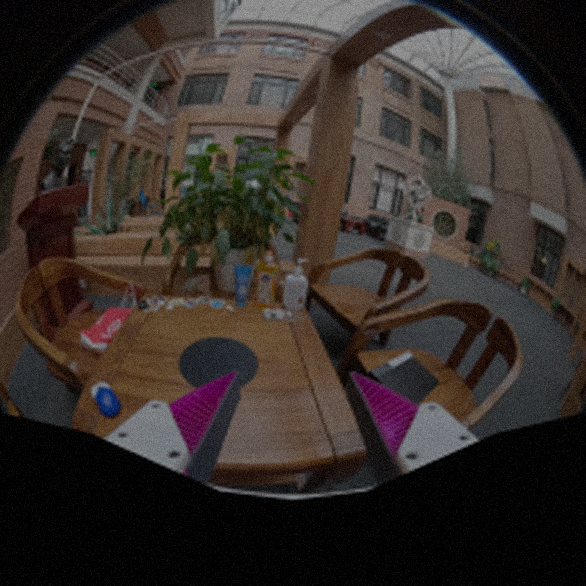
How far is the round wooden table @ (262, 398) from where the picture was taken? 48 cm.
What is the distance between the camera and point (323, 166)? 166 cm.
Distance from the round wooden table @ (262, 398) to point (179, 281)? 156 cm.
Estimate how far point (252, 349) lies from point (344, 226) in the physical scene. 714 cm.
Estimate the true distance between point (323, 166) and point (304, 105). 202 cm.
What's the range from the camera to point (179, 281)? 173 cm.
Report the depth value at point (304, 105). 259 cm.
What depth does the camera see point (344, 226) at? 716 cm.
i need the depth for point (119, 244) 189 cm.
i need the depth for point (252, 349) 64 cm.
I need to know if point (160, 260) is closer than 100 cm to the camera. No.
